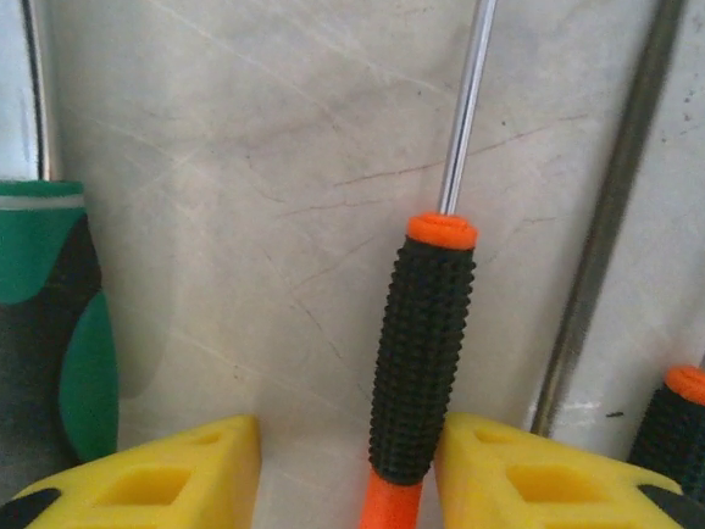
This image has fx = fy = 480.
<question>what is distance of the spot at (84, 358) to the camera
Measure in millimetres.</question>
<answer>The spot at (84, 358) sits about 76 millimetres away.</answer>
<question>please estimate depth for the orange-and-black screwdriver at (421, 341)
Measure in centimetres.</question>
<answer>I'd estimate 7.7 centimetres.</answer>
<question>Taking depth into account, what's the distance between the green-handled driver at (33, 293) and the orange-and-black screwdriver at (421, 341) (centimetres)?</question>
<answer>Around 5.9 centimetres.</answer>
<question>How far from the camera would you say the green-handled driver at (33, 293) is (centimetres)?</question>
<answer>I'd say 6.9 centimetres.</answer>
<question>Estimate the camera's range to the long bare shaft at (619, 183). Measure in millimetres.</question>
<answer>Close to 81 millimetres.</answer>
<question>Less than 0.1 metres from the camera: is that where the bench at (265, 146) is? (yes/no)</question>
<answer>Yes</answer>
